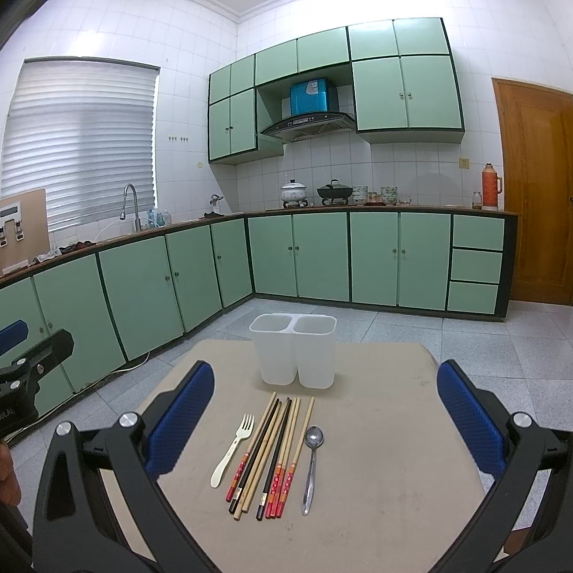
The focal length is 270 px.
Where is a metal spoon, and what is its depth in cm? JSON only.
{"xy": [314, 436], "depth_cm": 36.7}
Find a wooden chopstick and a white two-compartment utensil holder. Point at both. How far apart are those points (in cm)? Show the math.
Wooden chopstick: pixel (245, 458), depth ≈ 32.1 cm
White two-compartment utensil holder: pixel (292, 343), depth ≈ 45.8 cm
Offset across the image ≈ 16.0 cm
Depth offset = 45.8 − 32.1 = 13.7 cm
Straight-line distance = √(offset across the image² + depth offset²) = √(16.0² + 13.7²) = 21.1 cm
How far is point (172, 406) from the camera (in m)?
0.078
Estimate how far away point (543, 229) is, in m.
1.737
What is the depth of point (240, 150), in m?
2.149
